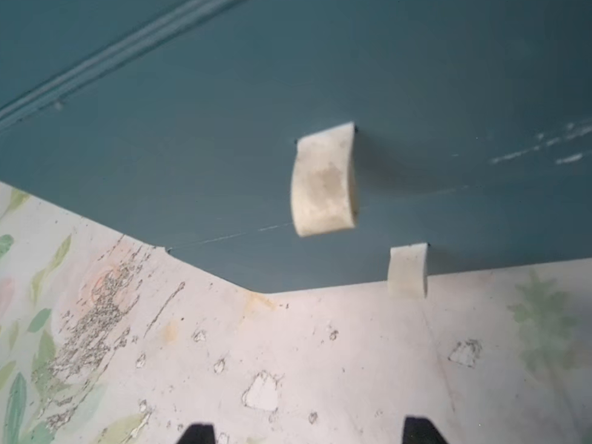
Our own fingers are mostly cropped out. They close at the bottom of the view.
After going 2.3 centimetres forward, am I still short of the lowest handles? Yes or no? yes
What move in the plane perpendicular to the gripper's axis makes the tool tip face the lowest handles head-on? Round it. right by 4 centimetres and up by 0 centimetres
